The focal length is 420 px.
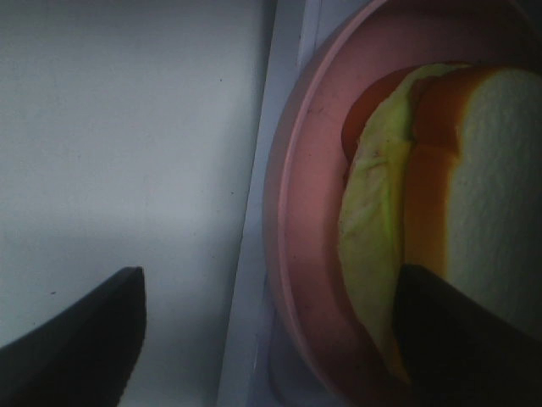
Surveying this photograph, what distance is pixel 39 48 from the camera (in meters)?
0.181

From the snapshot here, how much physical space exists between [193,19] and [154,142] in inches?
2.55

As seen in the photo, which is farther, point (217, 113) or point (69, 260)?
point (217, 113)

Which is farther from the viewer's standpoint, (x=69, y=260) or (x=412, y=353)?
(x=69, y=260)

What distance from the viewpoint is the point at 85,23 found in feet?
0.621

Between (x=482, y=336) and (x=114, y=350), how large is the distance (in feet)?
0.256

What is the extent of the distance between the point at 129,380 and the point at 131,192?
0.303 feet

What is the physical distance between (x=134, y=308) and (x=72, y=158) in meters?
0.108

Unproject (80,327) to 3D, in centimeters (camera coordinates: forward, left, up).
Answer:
(8.4, 3.7, -2.8)

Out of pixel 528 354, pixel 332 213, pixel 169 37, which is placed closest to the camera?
pixel 528 354

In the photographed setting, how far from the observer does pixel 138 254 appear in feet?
0.682

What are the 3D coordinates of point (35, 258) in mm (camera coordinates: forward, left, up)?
(186, 102, -31)

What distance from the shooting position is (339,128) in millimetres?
187

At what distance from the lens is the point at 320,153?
18.2 centimetres

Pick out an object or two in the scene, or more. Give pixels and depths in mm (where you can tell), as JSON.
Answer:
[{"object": "sandwich", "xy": [473, 170]}, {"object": "round pink plate", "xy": [310, 212], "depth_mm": 181}]

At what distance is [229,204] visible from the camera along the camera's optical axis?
23.1cm

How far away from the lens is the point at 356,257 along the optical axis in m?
0.178

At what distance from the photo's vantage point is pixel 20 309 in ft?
0.604
